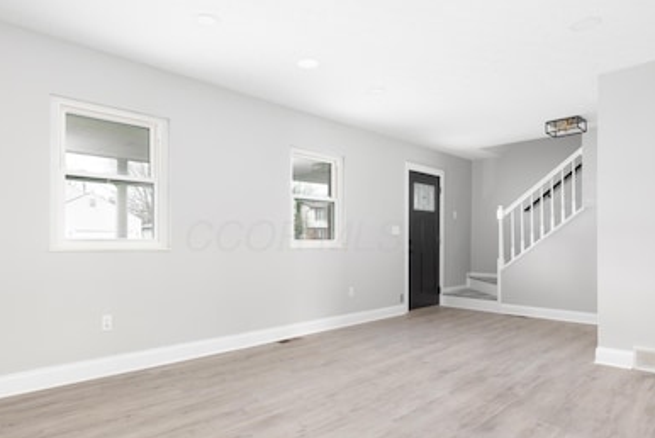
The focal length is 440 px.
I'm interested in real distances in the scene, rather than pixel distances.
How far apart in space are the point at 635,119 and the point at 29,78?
16.1 ft

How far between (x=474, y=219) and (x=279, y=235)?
5.12 m

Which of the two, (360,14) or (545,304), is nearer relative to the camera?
(360,14)

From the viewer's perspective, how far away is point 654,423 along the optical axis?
2821mm

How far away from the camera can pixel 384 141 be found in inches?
260

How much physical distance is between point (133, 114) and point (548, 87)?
4.00m

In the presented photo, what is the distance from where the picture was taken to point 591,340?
5082mm

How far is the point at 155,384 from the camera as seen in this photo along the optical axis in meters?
3.27

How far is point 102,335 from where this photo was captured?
11.2ft

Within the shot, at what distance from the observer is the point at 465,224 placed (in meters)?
8.64

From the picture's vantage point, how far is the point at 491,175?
872 centimetres

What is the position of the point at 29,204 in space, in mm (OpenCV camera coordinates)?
(-2193, -103, 3078)

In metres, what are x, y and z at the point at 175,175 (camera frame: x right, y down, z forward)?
(-1.42, -0.39, 3.99)

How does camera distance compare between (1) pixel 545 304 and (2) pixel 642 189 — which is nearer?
(2) pixel 642 189

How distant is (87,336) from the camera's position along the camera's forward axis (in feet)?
10.9

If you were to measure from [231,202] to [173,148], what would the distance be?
2.62 feet

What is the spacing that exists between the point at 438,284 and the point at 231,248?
4.51 meters

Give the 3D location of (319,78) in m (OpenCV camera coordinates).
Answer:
(-0.09, -1.32, 4.26)

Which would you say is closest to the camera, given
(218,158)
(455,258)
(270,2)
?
(270,2)

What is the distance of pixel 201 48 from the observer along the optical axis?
11.5 ft

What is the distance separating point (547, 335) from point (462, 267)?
3.21 m

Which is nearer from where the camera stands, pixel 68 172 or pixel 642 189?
pixel 68 172

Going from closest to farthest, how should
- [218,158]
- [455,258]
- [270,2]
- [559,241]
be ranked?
1. [270,2]
2. [218,158]
3. [559,241]
4. [455,258]
